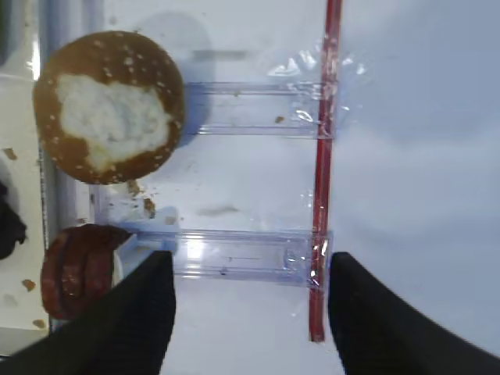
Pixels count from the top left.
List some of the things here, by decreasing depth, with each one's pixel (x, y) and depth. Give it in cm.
- black object: [12, 230]; 29.0 cm
- clear plastic tray: [243, 194]; 27.6 cm
- red strip: [326, 114]; 26.1 cm
- brown bread bun: [76, 270]; 23.3 cm
- brown bread bun: [109, 108]; 20.4 cm

